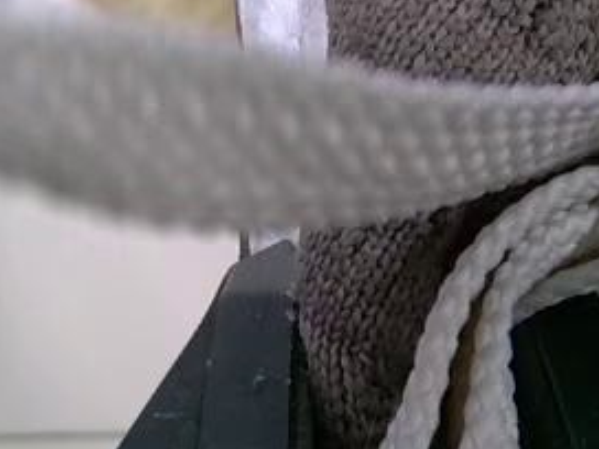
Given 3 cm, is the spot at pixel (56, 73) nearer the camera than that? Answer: Nope.
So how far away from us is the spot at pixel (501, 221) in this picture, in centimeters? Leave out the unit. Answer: 6.3
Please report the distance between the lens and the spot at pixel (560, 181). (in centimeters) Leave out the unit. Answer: 6.4
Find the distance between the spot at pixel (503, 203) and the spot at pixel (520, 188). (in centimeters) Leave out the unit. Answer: 0.2
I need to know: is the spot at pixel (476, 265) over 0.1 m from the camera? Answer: Nope.
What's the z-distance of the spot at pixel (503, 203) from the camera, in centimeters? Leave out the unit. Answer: 6.4
